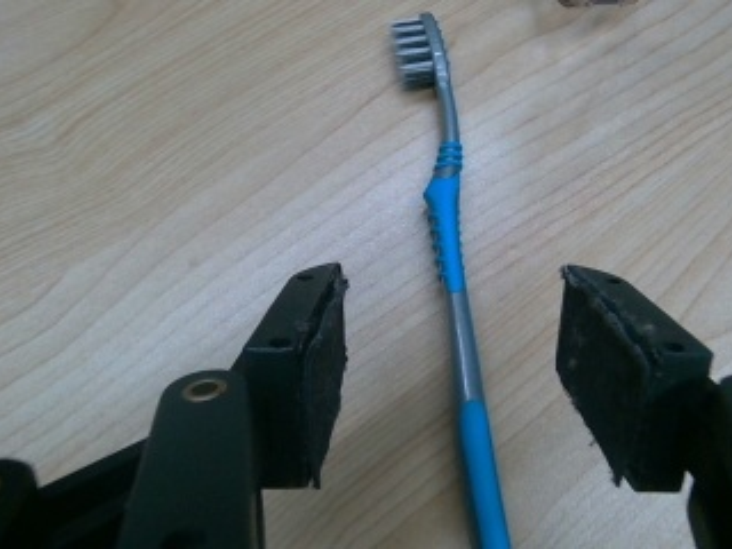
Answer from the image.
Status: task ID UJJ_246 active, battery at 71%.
Prompt: Can you tell how far the spot at (126,30) is from the camera?
Response: The spot at (126,30) sits about 19.5 centimeters away.

Prompt: Is the blue toothbrush at (454,268) nearer to the camera than the spot at (177,211), or the other way round?
Response: It's the blue toothbrush at (454,268).

Prompt: Estimate how far the spot at (177,211) lies from the blue toothbrush at (454,268) in the physical scene.
Response: Roughly 9.3 centimeters.

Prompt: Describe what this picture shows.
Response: A blue and gray toothbrush lies on a light wood-grain surface between two black gripper jaws.

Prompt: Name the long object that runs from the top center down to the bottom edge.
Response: It is a toothbrush.

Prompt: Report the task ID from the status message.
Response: UJJ_246

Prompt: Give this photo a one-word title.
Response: Toothbrush

